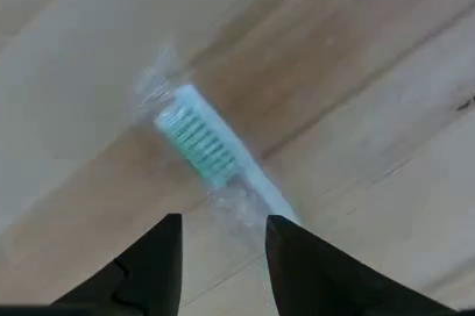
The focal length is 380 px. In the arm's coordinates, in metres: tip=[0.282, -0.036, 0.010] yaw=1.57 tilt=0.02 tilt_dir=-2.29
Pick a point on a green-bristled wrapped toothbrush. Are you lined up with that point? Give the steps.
Green-bristled wrapped toothbrush: pixel (206, 152)
Going straight down, the gripper lands at: (220, 199)
Error right in the picture ≈ -0.005 m
Error up in the picture ≈ 0.017 m
Picture right, in the arm's axes = (cos(yaw), sin(yaw)) = (cos(1.57), sin(1.57)) = (0.001, 1.000)
Picture up, in the arm's axes = (-sin(yaw), cos(yaw)) = (-1.000, 0.001)
Move = error right · picture right + error up · picture up = -0.005 · (0.001, 1.000) + 0.017 · (-1.000, 0.001) = (-0.017, -0.005) m
New position = tip + move = (0.282, -0.036) + (-0.017, -0.005) = (0.265, -0.041) m
Distance to move = √((-0.017)² + (-0.005)²) = 0.018 m
Lined up (within 0.02 m)? 0.018 < 0.02, so yes
